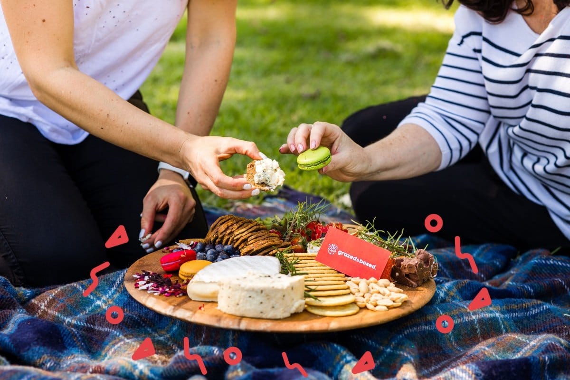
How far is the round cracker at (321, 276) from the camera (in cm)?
203.3
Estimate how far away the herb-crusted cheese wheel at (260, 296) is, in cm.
177.1
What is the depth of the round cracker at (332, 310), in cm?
184.1
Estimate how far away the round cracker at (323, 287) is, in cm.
193.7
